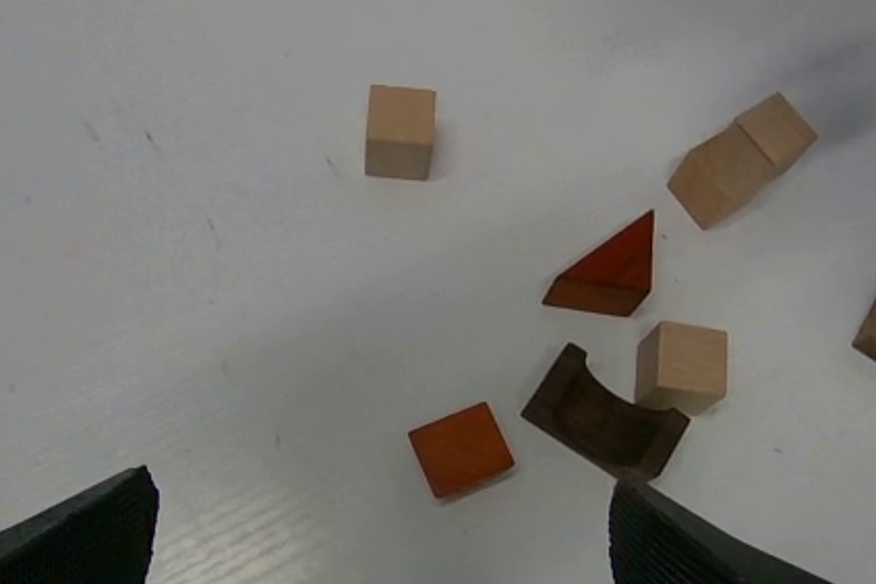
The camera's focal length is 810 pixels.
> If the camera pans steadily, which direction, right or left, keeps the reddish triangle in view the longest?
right
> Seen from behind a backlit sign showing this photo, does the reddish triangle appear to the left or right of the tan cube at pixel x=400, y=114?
left
